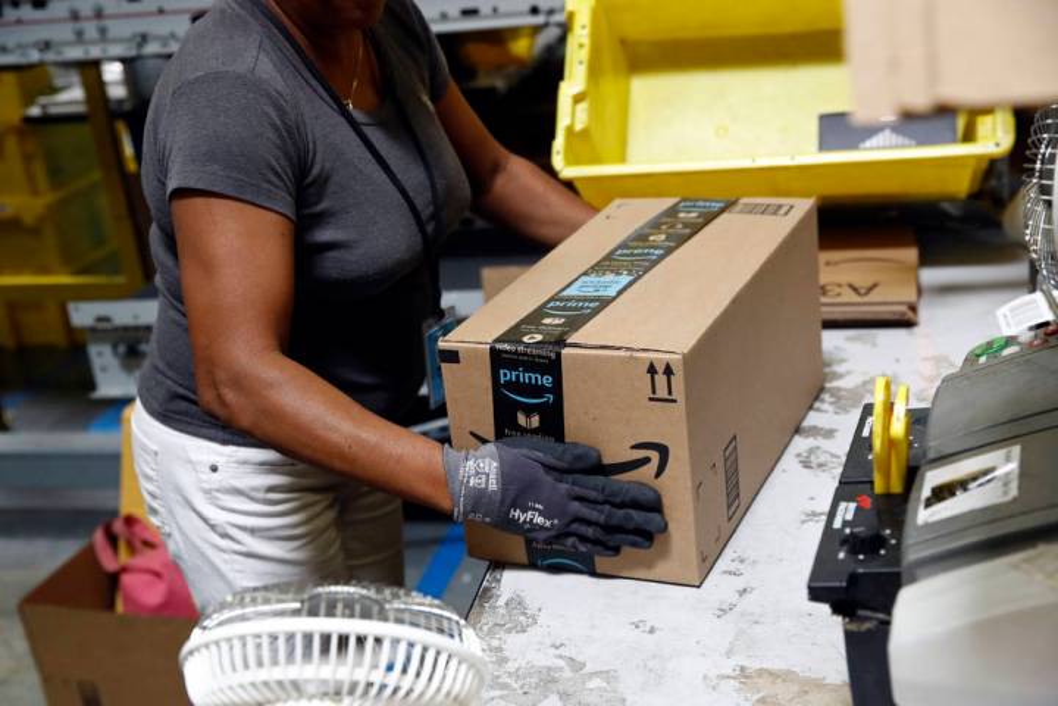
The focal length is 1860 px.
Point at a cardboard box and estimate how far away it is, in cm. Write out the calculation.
Pixel: (653, 364)
Edge pixels: (468, 528), (814, 222)
Apparent size = sqrt((814 - 468)^2 + (528 - 222)^2) = 462 px
Real size ≈ 44.9 cm
Depth = focal length * real size / apparent size = 1860 * 44.9 / 462 = 180.8 cm
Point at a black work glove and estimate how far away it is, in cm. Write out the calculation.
Pixel: (553, 496)
Edge pixels: (444, 464), (664, 525)
Apparent size = sqrt((664 - 444)^2 + (525 - 464)^2) = 228 px
Real size ≈ 21.4 cm
Depth = focal length * real size / apparent size = 1860 * 21.4 / 228 = 174.6 cm
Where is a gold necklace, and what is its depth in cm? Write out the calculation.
Pixel: (356, 74)
Edge pixels: (348, 109), (362, 31)
Apparent size = sqrt((362 - 348)^2 + (109 - 31)^2) = 79 px
Real size ≈ 8.3 cm
Depth = focal length * real size / apparent size = 1860 * 8.3 / 79 = 195.4 cm
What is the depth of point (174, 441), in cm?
201.3
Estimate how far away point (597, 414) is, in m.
1.738
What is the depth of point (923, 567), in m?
1.435
